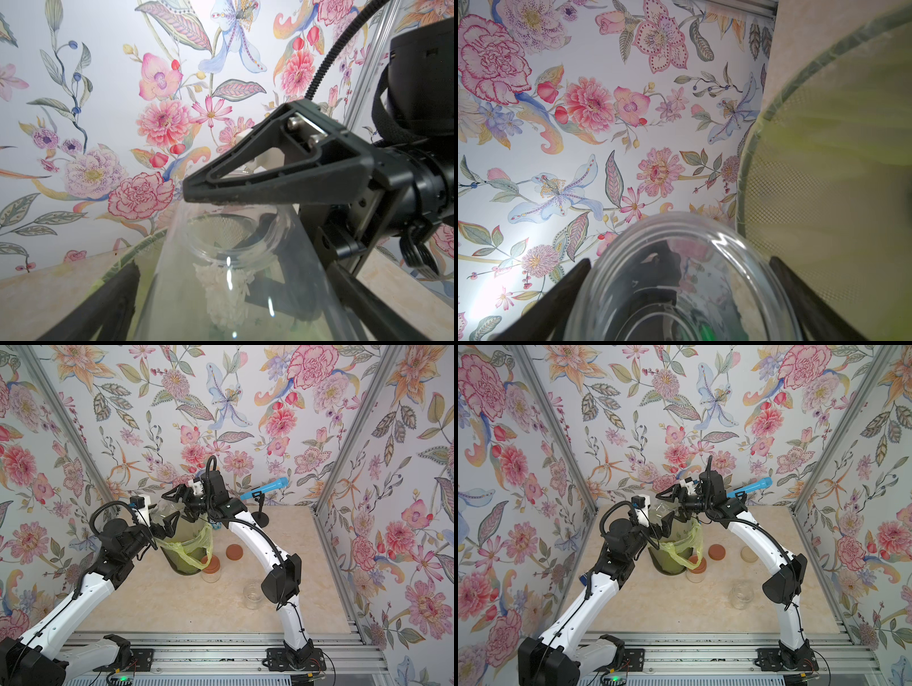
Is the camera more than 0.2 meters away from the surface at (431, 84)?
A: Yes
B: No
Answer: B
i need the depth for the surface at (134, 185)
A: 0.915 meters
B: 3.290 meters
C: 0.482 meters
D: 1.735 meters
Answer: C
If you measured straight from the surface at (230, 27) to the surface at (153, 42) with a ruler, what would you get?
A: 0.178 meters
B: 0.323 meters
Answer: A
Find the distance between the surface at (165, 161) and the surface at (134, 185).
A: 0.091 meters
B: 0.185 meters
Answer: A
